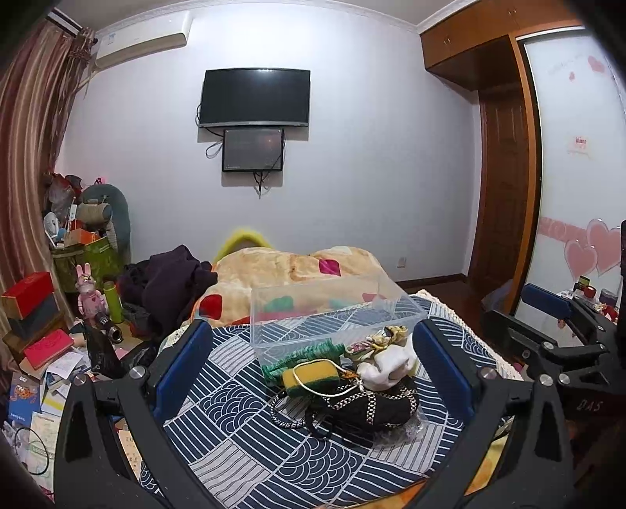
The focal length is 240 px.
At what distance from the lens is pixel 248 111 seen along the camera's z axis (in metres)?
1.325

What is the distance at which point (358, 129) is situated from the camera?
5.206 ft

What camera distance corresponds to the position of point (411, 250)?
1998 mm

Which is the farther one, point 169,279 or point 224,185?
point 224,185

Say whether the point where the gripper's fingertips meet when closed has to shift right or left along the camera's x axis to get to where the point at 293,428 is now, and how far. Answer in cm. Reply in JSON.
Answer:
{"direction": "left", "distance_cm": 2.4}

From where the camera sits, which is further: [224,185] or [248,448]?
[224,185]

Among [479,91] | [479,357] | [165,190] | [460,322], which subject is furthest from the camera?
[479,91]

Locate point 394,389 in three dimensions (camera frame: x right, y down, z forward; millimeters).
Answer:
(94, 159, 238)

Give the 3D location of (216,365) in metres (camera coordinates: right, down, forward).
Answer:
(-0.155, 0.180, 0.333)

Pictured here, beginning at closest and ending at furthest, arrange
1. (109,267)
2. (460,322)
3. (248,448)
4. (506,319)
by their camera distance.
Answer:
(506,319), (248,448), (460,322), (109,267)

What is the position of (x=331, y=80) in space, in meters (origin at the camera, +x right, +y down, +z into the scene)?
(0.133, -1.266, 1.429)

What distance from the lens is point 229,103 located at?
1.278m

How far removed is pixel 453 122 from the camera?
1.735 m

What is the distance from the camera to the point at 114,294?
0.728 metres

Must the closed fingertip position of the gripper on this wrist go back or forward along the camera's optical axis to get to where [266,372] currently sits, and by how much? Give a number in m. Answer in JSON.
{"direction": "forward", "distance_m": 0.144}

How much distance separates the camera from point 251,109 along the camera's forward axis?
132.7 cm

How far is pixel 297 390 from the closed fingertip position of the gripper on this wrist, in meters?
0.162

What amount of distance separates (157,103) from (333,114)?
4.241ft

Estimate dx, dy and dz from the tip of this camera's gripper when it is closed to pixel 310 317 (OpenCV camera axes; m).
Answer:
(-0.007, 0.090, 0.327)

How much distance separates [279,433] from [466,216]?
2.494 meters

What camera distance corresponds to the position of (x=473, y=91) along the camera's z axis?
1.664 m

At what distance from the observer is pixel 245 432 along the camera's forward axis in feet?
0.734

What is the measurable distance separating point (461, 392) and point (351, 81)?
195.1 cm

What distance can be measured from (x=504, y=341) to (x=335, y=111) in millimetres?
1777

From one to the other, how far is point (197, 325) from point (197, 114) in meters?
1.711

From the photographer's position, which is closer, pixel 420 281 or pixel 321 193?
pixel 321 193

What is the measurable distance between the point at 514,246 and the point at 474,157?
98.1 cm
